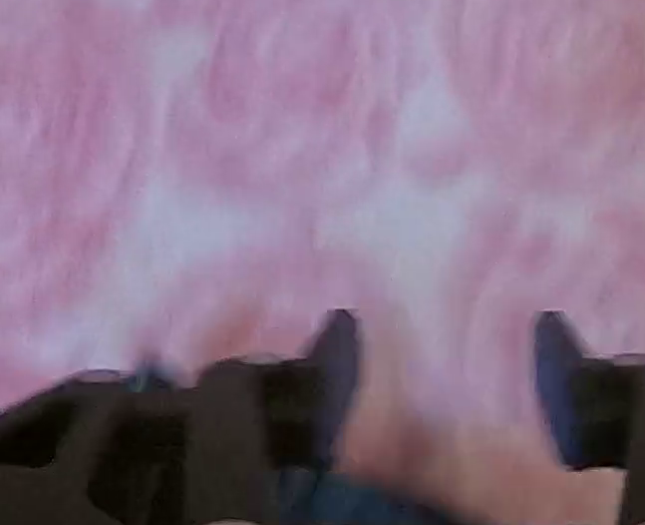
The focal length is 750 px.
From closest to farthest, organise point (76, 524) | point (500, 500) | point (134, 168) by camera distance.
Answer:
point (76, 524) → point (500, 500) → point (134, 168)

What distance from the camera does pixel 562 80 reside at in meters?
0.278

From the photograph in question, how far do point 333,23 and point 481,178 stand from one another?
0.277ft

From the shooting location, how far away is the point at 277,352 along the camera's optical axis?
25.3 cm

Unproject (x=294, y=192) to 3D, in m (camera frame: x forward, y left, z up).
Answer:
(0.268, 0.010, 0.025)

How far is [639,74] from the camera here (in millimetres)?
278

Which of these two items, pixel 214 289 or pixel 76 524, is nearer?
pixel 76 524

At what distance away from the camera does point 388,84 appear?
27.8 cm

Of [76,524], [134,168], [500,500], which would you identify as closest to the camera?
[76,524]

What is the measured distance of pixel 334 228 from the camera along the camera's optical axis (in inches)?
10.40

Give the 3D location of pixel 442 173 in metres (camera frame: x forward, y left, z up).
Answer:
(0.269, -0.043, 0.032)

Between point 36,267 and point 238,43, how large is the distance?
4.50 inches

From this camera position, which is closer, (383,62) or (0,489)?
(0,489)

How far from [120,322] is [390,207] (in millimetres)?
103

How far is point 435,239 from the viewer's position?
0.262 meters

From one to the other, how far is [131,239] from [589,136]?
174 millimetres

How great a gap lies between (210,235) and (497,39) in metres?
0.134

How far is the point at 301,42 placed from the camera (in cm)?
28.4

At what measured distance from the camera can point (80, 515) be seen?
70 mm

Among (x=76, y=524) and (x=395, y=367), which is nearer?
(x=76, y=524)

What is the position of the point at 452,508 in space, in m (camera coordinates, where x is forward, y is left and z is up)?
(0.238, -0.040, -0.081)

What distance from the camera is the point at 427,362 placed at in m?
0.251

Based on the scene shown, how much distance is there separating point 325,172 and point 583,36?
0.120 metres
